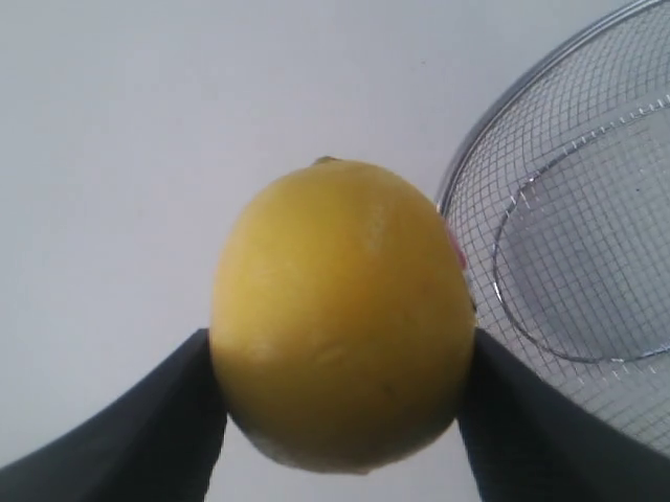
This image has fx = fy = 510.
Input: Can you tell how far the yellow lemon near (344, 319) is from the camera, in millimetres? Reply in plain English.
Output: Looking through the camera, the yellow lemon near (344, 319) is about 91 mm away.
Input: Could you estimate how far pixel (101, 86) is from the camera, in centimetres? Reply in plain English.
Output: The estimated depth of pixel (101, 86) from the camera is 28.7 cm.
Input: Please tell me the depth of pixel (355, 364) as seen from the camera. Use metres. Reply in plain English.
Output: From the lens, pixel (355, 364) is about 0.090 m away.
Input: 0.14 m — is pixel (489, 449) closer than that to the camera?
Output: yes
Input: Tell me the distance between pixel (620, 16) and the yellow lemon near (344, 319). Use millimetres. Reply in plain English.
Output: The straight-line distance between pixel (620, 16) and the yellow lemon near (344, 319) is 209 mm.
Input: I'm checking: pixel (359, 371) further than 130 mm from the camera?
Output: no
